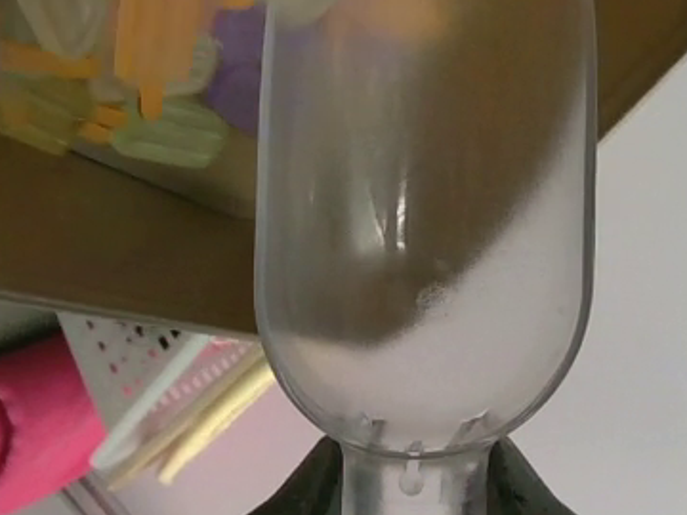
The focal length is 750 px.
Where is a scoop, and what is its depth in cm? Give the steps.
Position in the image: (426, 227)
Endpoints: (263, 335), (579, 344)
Size in pixels = sqrt((579 - 263)^2 + (344 - 335)^2) = 316 px
True size ≈ 5.3 cm
Depth = focal length * true size / size in pixels = 750 * 5.3 / 316 = 12.6 cm
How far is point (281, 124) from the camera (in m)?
0.12
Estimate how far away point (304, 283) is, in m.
0.12
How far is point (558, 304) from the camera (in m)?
0.12
